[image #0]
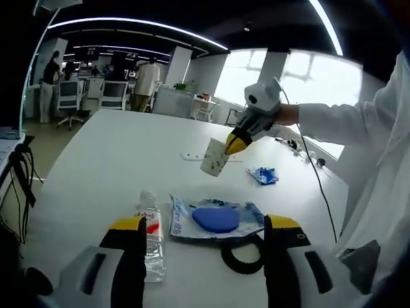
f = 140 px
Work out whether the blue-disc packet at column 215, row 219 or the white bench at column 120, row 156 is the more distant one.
white bench
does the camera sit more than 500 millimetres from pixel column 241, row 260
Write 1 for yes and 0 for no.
0
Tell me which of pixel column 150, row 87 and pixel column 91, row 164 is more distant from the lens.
pixel column 150, row 87
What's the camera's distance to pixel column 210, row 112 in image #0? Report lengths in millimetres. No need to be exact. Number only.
2827
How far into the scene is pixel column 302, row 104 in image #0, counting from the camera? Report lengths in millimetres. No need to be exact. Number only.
296
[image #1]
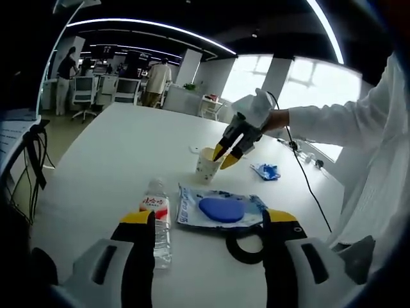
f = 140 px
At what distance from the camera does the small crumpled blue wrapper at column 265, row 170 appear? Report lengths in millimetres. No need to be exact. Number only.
547
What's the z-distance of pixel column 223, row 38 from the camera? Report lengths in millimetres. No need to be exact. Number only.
3177
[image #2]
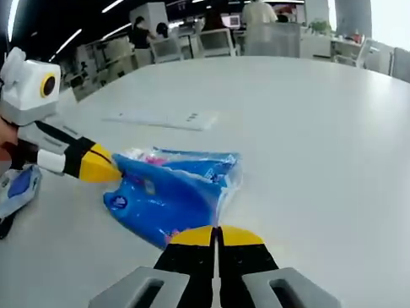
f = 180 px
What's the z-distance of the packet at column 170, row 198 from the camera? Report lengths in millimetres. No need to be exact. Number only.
165
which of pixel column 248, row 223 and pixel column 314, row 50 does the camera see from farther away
pixel column 314, row 50
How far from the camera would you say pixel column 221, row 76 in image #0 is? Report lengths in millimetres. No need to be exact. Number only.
4294
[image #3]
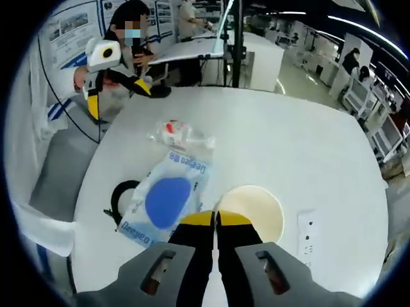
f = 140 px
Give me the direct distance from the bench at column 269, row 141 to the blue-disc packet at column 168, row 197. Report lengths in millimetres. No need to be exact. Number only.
277
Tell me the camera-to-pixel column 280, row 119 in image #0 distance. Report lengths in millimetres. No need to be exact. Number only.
308
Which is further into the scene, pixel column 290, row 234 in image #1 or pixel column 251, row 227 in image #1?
pixel column 251, row 227 in image #1
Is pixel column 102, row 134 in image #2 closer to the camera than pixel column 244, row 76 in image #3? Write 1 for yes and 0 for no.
1
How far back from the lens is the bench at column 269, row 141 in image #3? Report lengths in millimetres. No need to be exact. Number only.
335
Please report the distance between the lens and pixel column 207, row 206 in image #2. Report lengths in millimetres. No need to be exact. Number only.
142
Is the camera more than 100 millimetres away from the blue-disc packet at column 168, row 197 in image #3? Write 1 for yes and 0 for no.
1
